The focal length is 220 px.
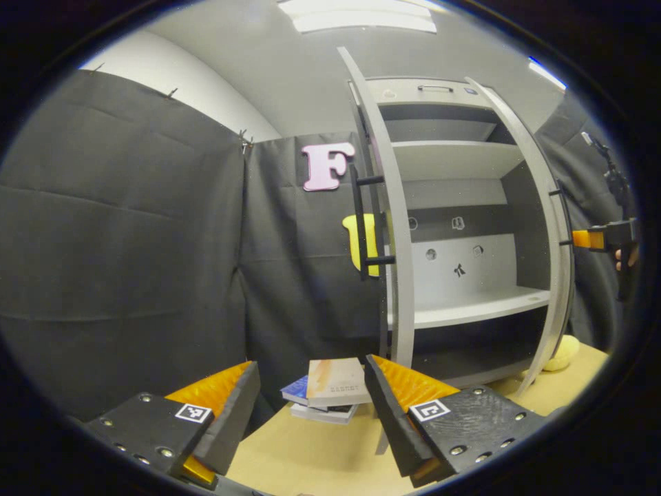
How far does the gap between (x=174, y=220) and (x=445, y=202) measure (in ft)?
3.354

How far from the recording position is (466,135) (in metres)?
0.598

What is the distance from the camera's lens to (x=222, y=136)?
3.371 ft

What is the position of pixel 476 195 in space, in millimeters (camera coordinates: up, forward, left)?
(218, 670, -553)

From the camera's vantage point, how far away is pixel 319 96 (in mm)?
2030

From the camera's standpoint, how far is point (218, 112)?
1.420 metres

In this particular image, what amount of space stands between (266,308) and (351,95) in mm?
1064

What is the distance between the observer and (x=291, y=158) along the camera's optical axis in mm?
1160

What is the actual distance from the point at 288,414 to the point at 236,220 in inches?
40.30

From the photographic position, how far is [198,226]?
0.814m

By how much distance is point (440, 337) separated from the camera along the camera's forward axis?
0.626 metres

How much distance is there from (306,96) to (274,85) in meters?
0.427

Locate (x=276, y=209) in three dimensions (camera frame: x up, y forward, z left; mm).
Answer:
(229, 1091, 275)

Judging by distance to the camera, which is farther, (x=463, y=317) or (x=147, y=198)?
(x=147, y=198)

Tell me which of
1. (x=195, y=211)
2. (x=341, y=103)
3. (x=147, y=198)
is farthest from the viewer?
(x=341, y=103)

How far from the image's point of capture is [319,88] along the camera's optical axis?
189.0cm

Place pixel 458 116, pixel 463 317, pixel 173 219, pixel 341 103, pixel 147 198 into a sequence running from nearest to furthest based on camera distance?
pixel 463 317 < pixel 458 116 < pixel 147 198 < pixel 173 219 < pixel 341 103

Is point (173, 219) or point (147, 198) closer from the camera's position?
point (147, 198)

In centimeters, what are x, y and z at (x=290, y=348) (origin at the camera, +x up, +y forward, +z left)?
(-56.6, 97.7, 18.4)

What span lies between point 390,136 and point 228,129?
101.6 centimetres

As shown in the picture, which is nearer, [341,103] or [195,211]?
[195,211]

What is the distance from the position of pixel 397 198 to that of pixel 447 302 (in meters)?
0.654

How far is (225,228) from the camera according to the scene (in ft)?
3.183
